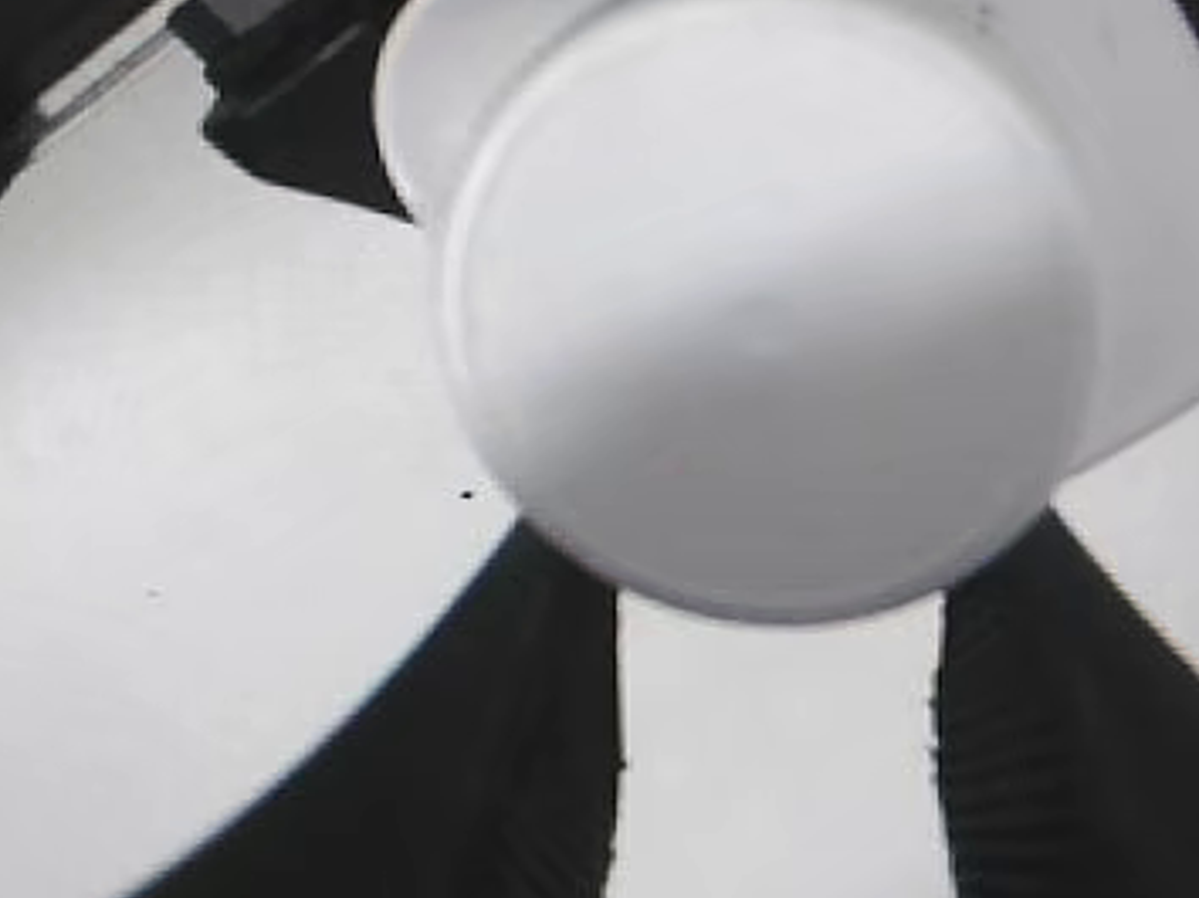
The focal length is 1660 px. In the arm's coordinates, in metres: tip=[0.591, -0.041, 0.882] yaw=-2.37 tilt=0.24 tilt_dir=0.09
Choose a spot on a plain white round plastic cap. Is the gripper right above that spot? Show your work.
Plain white round plastic cap: pixel (773, 303)
Spot straight below the gripper: (914, 232)
Gap right in the image ≈ 0.002 m
Gap up in the image ≈ 0.029 m, after correcting for the viewing angle (in raw pixels, the point is below the landing spot)
Image right, in the arm's axes = (cos(yaw), sin(yaw)) = (cos(-2.37), sin(-2.37)) = (-0.717, -0.697)
Image up, in the arm's axes = (-sin(yaw), cos(yaw)) = (0.697, -0.717)
Move = gap right × image right + gap up × image up = 0.002 × (-0.717, -0.697) + 0.029 × (0.697, -0.717) = (0.019, -0.022) m
Goal = tip + move = (0.591, -0.041) + (0.019, -0.022) = (0.610, -0.063) m
Distance to move = √(0.019² + (-0.022)²) = 0.029 m
Lined up (within 0.02 m)? 0.029 ≥ 0.02, so no
